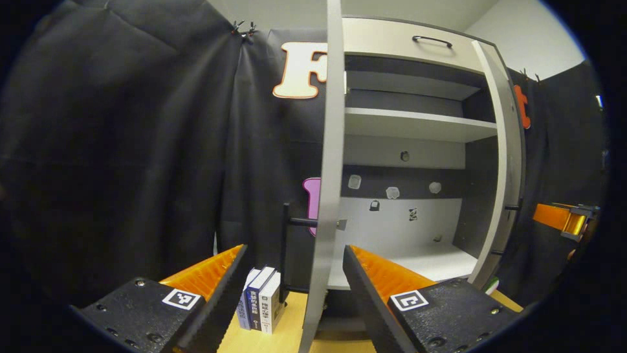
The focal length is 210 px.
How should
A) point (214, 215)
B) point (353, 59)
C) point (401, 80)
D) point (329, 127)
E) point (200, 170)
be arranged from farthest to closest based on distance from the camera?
point (214, 215) > point (200, 170) > point (401, 80) > point (353, 59) > point (329, 127)

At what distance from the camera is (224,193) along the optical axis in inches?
28.81

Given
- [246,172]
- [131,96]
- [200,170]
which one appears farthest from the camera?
[246,172]

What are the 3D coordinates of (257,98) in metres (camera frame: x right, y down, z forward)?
(-0.221, -0.350, 0.748)

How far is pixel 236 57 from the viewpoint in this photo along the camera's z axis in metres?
0.71

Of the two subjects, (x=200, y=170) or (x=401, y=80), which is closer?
(x=401, y=80)

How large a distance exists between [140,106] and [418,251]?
93.7 centimetres

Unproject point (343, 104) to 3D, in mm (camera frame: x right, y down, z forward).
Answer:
(24, -64, 153)

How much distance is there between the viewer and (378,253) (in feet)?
2.02

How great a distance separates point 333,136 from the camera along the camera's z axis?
0.15m

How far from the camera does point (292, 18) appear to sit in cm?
72.0

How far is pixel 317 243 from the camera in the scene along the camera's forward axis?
158 mm

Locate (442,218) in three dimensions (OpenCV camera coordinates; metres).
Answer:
(0.455, 0.179, 0.616)

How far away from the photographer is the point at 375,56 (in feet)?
1.30

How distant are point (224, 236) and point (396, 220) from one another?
2.113 ft

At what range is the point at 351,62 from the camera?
442 mm

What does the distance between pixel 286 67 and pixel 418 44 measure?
0.53m

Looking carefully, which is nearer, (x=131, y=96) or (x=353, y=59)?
(x=131, y=96)

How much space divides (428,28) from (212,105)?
2.451 ft

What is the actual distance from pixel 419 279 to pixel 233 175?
75.1 cm

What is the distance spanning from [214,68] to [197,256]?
0.75 metres

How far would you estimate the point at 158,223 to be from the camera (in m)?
0.42
